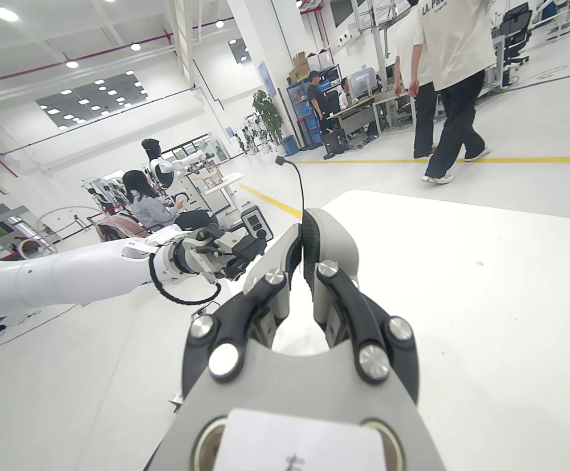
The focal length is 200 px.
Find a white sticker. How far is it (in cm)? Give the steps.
Pixel: (294, 446)
Endpoints: (221, 440), (382, 440)
Size in the image = 382 - 221 = 161 px
True size ≈ 3.6 cm
Depth = focal length · true size / size in the image = 200 · 3.6 / 161 = 4.5 cm
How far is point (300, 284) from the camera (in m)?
0.485
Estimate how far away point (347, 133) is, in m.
4.022
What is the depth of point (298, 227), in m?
0.115
